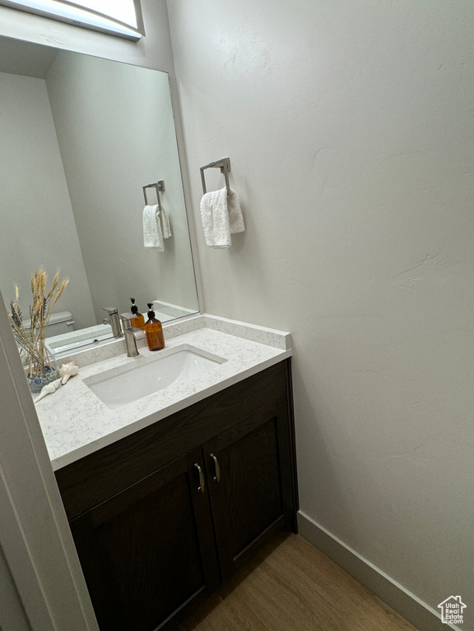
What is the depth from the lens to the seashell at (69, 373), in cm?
122.7
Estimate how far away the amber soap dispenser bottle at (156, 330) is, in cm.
142.0
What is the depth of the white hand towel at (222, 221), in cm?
129.6
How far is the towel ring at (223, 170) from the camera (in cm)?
130.6
